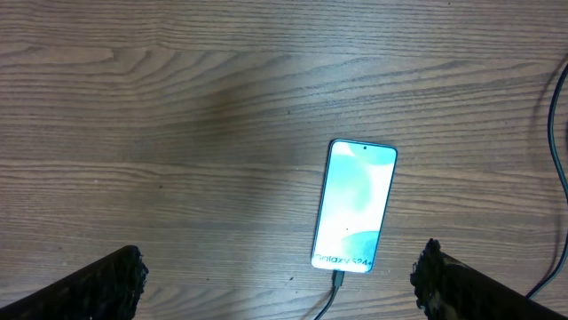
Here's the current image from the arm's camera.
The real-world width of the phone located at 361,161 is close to 0.074 metres.
